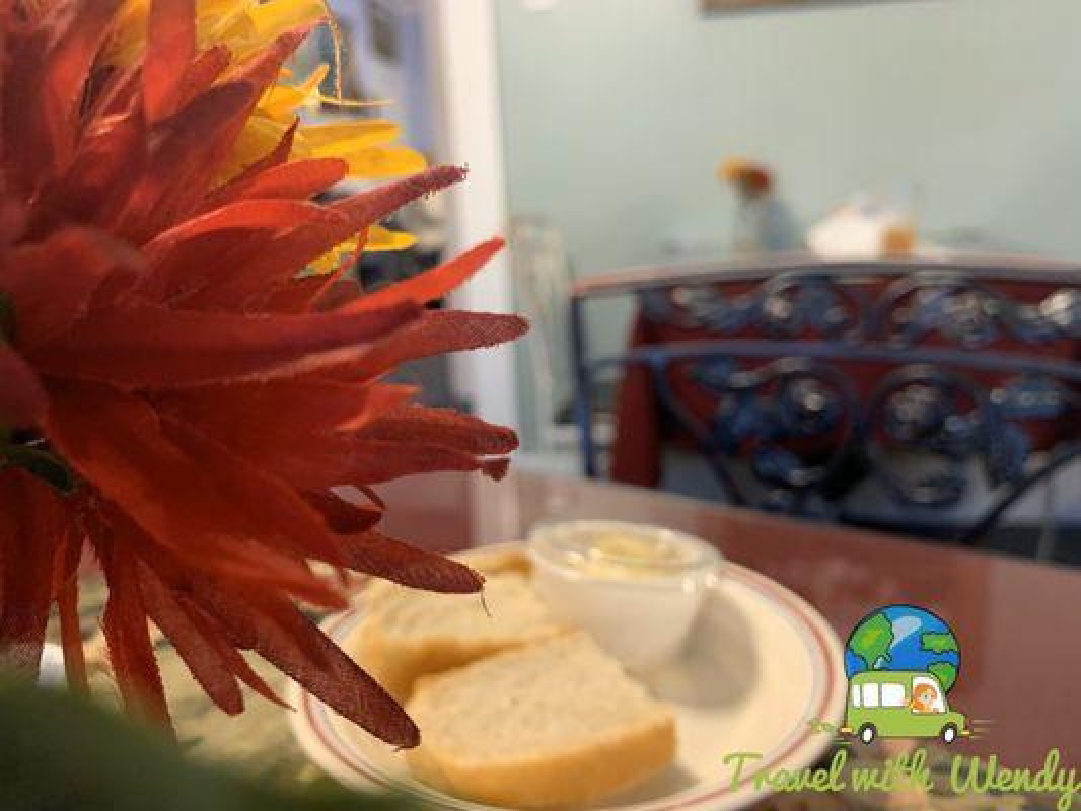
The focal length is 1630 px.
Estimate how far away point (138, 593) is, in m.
0.351
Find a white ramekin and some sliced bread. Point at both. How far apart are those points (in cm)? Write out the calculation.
White ramekin: pixel (619, 595), depth: about 56.7 cm
Sliced bread: pixel (443, 629), depth: about 56.0 cm
Offset across the image: about 6.2 cm
Depth offset = 56.7 - 56.0 = 0.7 cm
Distance = sqrt(offset across the image^2 + depth offset^2) = sqrt(6.2^2 + 0.7^2) = 6.2 cm
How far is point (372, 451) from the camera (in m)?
0.347
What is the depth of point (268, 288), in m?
0.355
